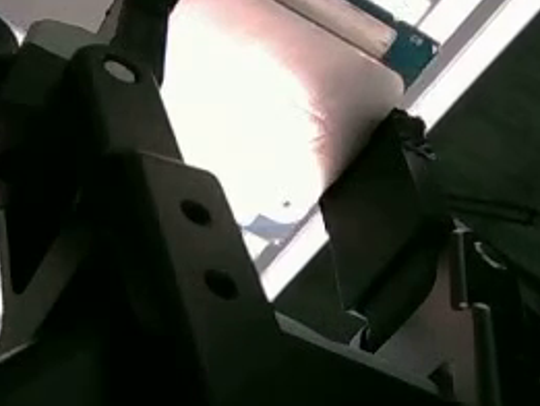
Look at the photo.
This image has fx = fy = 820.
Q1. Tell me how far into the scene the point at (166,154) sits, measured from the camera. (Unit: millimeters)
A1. around 96 mm

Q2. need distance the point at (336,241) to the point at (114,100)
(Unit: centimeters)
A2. around 6.2 cm

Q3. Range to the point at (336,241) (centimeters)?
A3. around 15.0 cm

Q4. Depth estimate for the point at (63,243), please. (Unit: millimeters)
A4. around 93 mm

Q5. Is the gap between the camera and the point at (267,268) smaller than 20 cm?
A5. no

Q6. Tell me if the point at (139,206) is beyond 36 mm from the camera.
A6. yes

